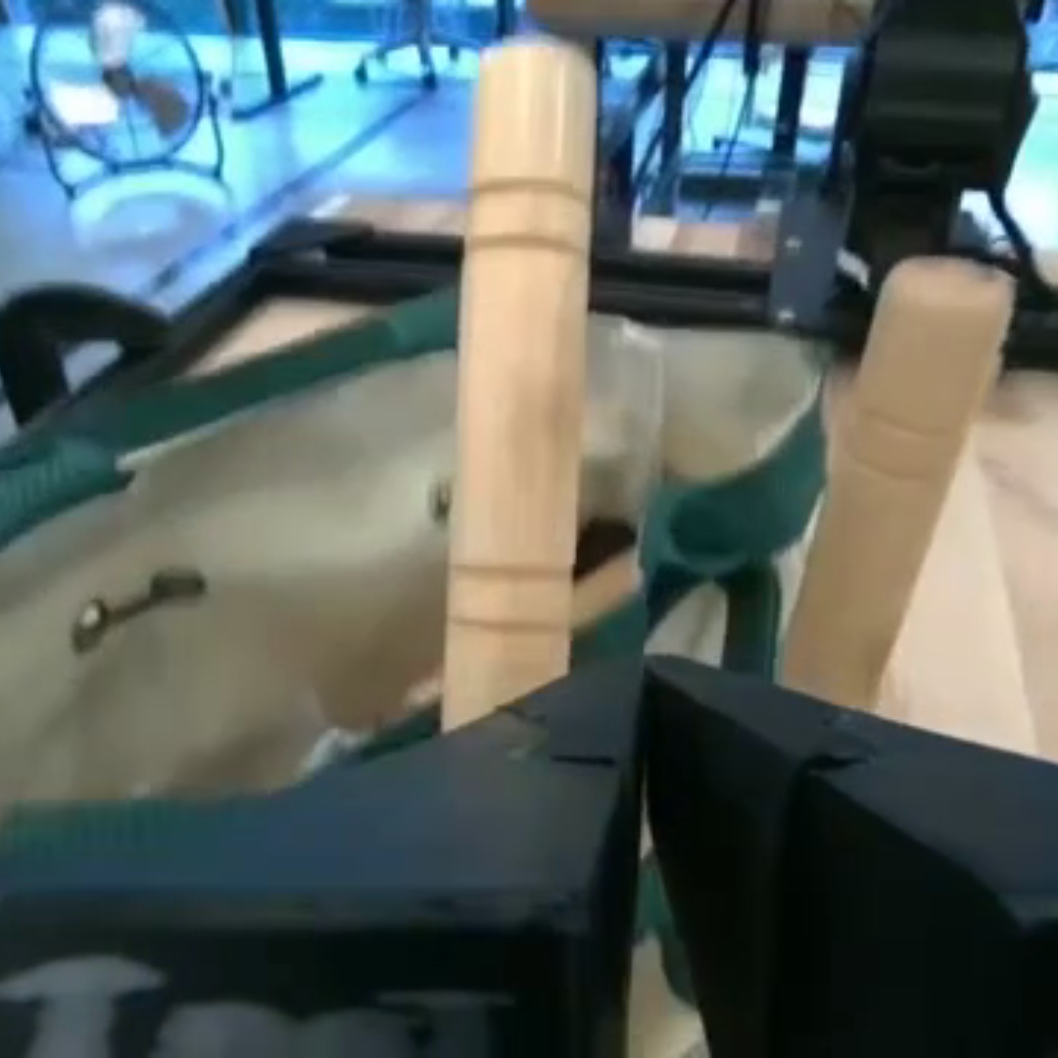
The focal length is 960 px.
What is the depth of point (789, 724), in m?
0.075
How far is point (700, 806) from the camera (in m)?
0.078
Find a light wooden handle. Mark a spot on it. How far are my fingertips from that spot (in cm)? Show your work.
Where the fingertips would meet: pixel (644, 704), depth ≈ 11.0 cm
Light wooden handle: pixel (897, 415), depth ≈ 13.7 cm
Ahead = object depth - fingertip depth = 13.7 - 11.0 = 2.7 cm
Right of the fingertips ≈ 3.9 cm
Down from the fingertips ≈ -3.7 cm
Straight-line distance = √(ahead² + right² + down²) = √(2.7² + 3.9² + (-3.7)²) = 6.0 cm
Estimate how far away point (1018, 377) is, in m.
0.498
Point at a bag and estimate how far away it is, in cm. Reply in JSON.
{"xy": [174, 645], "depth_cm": 17.8}
